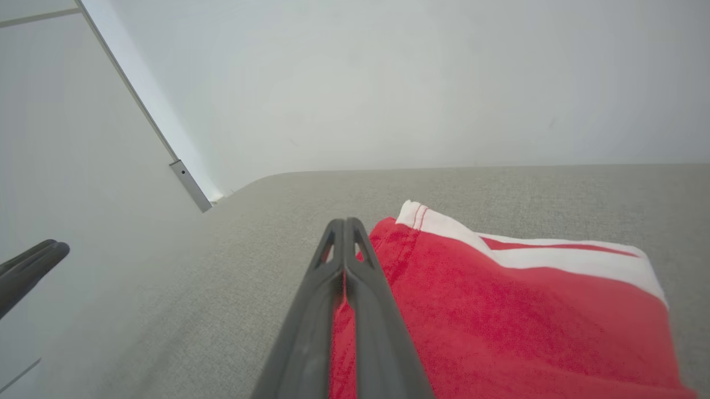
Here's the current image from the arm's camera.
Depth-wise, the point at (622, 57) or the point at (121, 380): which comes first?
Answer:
point at (121, 380)
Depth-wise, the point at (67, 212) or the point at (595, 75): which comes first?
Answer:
point at (595, 75)
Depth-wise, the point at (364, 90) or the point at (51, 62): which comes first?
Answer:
point at (364, 90)
